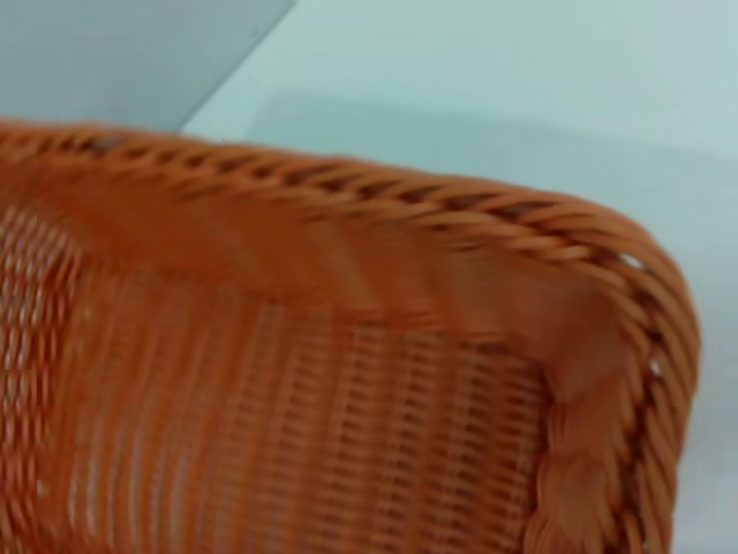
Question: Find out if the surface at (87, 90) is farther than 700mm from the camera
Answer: no

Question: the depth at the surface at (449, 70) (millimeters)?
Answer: 314mm

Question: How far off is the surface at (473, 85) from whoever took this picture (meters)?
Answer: 0.308m

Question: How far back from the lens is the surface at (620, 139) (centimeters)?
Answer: 27.9cm

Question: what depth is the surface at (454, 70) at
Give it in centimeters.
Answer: 31.3cm

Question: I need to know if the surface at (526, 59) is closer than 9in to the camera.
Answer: no

